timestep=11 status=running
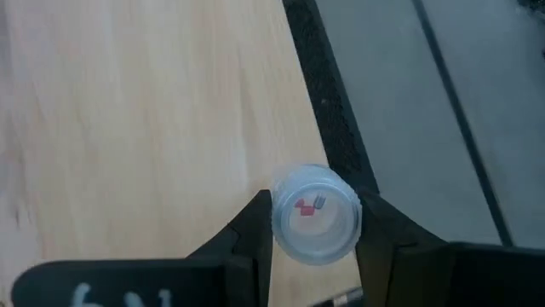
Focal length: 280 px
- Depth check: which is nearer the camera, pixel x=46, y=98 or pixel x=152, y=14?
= pixel x=46, y=98
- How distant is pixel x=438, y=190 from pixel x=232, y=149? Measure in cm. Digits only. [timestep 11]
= 83.0
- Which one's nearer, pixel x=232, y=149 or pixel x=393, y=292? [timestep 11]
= pixel x=393, y=292
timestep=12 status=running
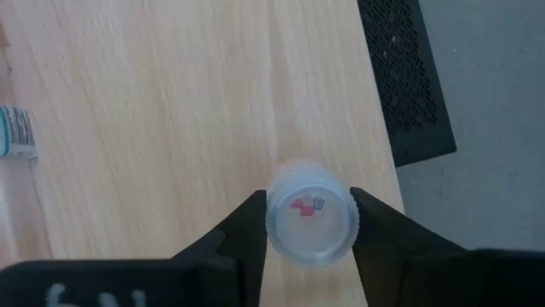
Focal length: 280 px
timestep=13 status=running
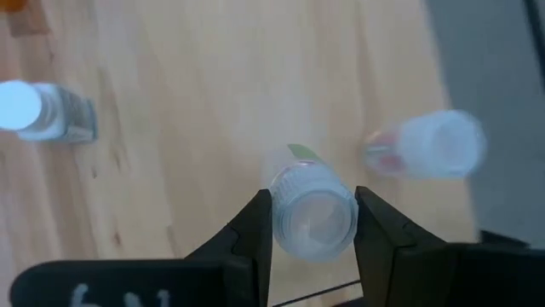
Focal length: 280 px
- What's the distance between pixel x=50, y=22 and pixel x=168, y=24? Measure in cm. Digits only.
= 12.0
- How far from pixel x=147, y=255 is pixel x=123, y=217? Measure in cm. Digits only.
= 4.8
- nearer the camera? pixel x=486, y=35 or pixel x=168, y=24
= pixel x=168, y=24
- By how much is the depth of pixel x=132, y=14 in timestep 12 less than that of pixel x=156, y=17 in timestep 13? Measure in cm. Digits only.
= 15.4
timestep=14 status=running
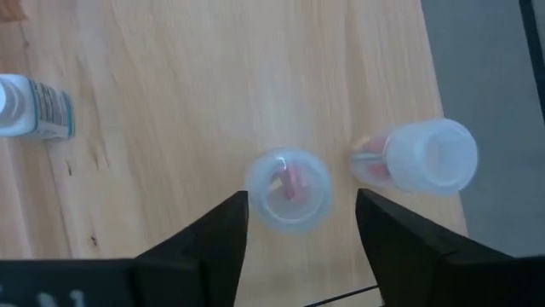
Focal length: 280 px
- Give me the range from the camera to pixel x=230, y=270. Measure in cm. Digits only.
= 8.4
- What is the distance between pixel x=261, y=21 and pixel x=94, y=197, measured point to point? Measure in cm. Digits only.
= 25.9
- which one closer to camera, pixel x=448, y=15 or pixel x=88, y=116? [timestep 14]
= pixel x=88, y=116
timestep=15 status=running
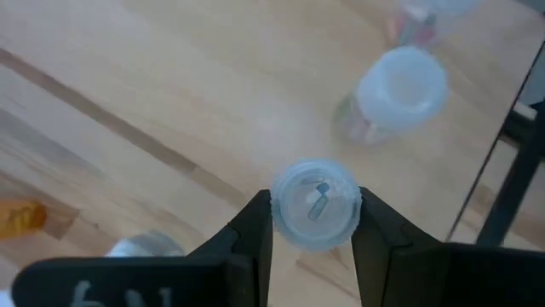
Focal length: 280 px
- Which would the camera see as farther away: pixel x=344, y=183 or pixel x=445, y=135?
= pixel x=445, y=135
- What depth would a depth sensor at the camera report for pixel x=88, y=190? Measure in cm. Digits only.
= 31.0
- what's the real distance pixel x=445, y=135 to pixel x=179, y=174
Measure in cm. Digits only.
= 25.7
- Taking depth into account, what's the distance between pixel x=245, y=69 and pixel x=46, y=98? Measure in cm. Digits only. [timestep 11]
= 13.4
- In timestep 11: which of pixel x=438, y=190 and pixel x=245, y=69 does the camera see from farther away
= pixel x=438, y=190
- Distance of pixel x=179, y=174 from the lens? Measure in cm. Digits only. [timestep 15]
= 31.2
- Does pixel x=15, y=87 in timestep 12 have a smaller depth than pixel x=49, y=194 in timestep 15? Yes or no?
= yes
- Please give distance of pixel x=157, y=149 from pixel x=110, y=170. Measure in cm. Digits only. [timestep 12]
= 2.8
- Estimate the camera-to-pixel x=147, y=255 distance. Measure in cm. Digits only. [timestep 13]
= 29.6
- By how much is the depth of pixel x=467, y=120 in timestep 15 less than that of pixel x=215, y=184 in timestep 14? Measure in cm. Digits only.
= 13.1
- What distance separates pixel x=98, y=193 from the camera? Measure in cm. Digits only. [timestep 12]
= 15.2
